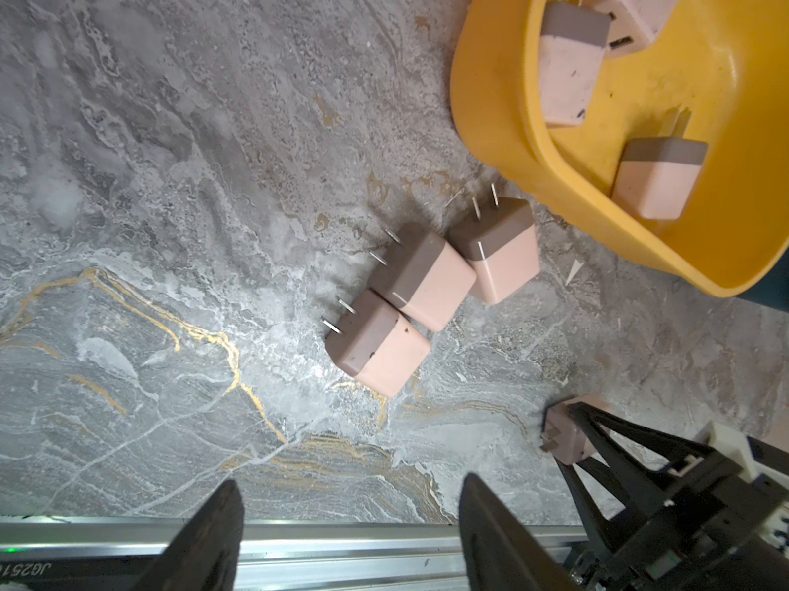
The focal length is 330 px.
Input: How far ahead of the fingertips, along the gripper's axis, is the yellow tub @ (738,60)? Give it in centimetres.
Output: 20.3
Input: For the next grasp on the yellow tub, shift left or shift right?
Output: right
